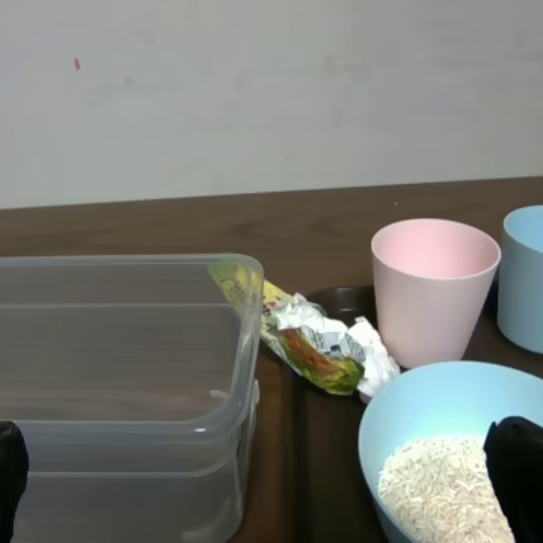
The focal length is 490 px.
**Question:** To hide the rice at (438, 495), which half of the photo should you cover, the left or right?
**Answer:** right

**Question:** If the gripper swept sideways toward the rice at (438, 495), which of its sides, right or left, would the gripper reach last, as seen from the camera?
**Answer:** right

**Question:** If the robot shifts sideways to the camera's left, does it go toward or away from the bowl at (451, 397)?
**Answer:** away from

